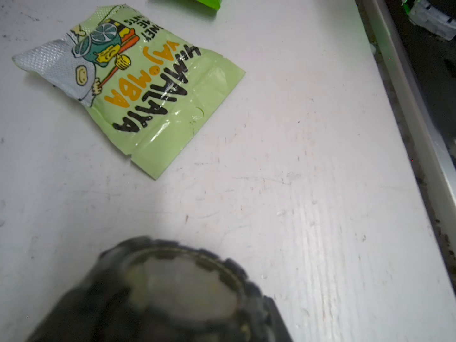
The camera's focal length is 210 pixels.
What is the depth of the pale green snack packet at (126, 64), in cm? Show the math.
True size ≈ 10.0 cm
Edges: (78, 25), (201, 126)
Apparent size = √((201 - 78)² + (126 - 25)²) = 159 px
Distance = focal length · true size / apparent size = 210 · 10.0 / 159 = 13.2 cm
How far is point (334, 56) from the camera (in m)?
0.156
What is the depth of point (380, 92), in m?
0.148
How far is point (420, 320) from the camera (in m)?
0.104
